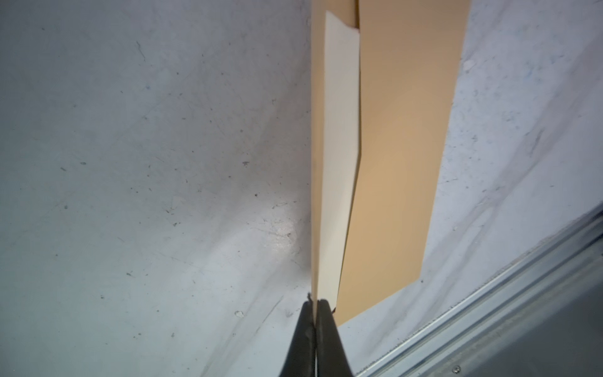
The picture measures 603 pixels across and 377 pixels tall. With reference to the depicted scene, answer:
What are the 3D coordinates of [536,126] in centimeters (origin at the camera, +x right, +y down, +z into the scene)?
(17.0, -4.3, 15.6)

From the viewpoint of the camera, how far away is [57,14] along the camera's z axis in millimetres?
93

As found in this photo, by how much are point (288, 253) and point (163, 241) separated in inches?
3.16

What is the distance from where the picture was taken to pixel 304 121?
12.6 cm

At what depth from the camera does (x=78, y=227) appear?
122 mm

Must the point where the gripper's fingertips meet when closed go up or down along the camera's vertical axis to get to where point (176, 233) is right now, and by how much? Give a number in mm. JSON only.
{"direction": "up", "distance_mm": 24}

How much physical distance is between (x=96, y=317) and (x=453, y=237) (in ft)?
0.89

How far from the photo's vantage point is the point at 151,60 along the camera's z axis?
0.10 m

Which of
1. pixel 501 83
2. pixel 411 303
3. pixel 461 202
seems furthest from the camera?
pixel 411 303

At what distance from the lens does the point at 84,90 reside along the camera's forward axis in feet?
0.34

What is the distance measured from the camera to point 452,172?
15.6 centimetres

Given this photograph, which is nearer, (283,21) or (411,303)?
(283,21)

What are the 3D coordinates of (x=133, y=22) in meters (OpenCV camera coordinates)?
(-0.081, -0.072, 0.098)

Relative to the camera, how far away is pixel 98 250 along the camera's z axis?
0.13 metres

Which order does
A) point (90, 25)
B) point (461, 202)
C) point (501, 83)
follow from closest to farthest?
point (90, 25)
point (501, 83)
point (461, 202)

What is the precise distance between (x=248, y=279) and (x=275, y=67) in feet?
0.43

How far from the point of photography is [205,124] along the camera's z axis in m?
0.12

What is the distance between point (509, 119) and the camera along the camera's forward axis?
15.0 cm

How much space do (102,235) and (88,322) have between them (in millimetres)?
65

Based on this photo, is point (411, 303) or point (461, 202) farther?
point (411, 303)

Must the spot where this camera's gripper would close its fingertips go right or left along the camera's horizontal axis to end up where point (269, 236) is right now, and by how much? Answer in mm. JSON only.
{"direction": "left", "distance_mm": 26}

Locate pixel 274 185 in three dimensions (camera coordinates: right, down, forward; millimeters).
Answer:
(-21, -2, 135)

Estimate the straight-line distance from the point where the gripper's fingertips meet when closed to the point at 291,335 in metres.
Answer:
0.11

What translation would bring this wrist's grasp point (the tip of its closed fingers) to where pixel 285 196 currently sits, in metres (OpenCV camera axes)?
(-0.014, -0.045, 0.043)

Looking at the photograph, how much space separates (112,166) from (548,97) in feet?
0.94

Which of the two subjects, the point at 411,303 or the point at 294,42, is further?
the point at 411,303

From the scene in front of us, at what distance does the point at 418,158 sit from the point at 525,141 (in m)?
0.09
